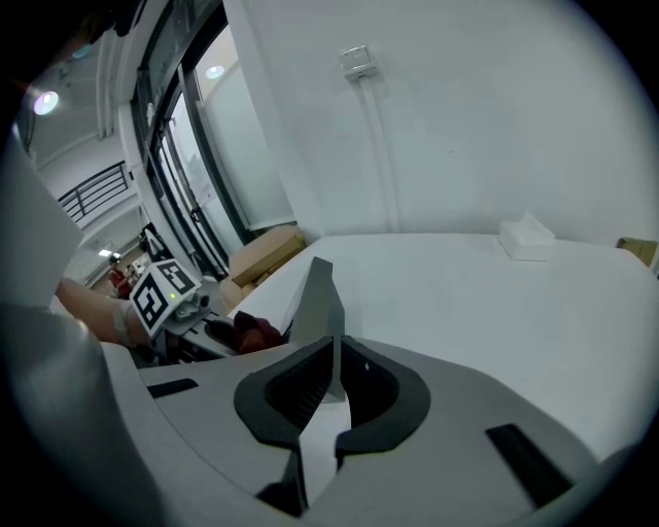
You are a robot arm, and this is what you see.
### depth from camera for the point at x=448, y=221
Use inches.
15.4 in

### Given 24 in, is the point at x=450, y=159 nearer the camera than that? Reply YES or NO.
YES

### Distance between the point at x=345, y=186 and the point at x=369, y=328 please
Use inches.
16.5 in

